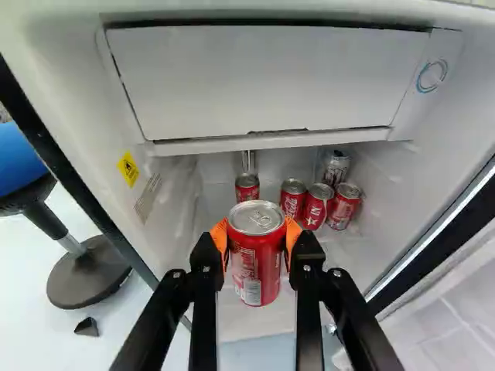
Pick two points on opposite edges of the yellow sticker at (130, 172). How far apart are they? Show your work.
Actual span ≈ 3.2 cm
Endpoints: (121, 156), (135, 181)
Span in pixels = sqrt((135 - 121)^2 + (181 - 156)^2) = 29 px
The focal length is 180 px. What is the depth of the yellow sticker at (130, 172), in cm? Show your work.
Distance from the camera = focal length * actual span / span in pixels = 180 * 3.2 / 29 = 19.9 cm
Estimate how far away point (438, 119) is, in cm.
24.1
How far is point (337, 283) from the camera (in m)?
0.12
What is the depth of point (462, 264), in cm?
20.0
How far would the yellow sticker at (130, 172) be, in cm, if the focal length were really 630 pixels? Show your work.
Distance from the camera = focal length * actual span / span in pixels = 630 * 3.2 / 29 = 69.5 cm
